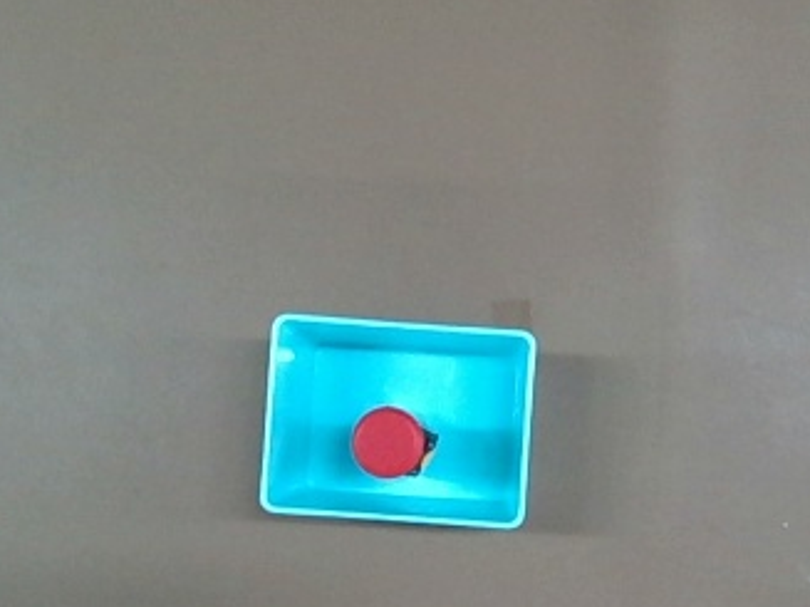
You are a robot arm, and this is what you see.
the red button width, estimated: 0.037 m.
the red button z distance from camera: 0.480 m.
